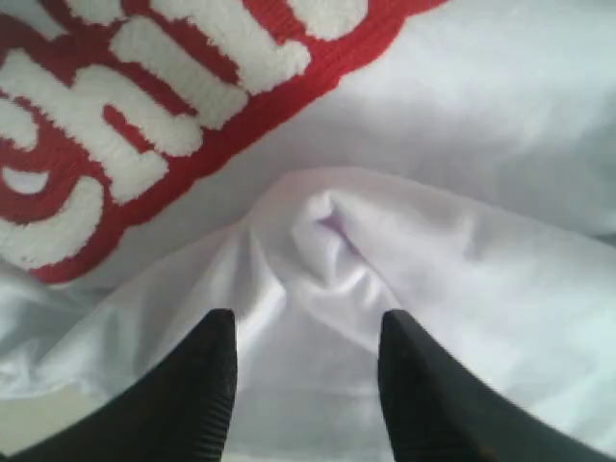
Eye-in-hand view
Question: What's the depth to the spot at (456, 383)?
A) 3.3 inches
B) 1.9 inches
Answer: A

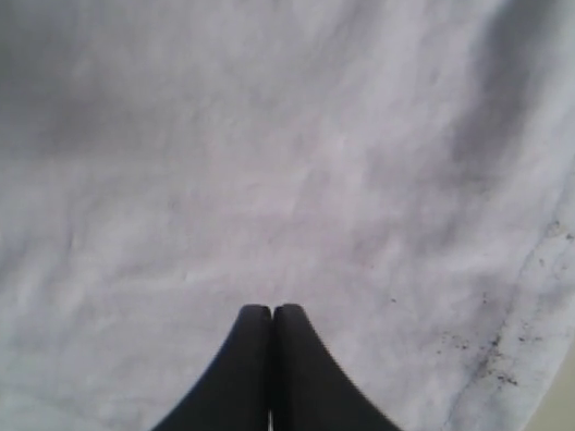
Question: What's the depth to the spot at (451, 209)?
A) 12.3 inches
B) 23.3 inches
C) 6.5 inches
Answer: C

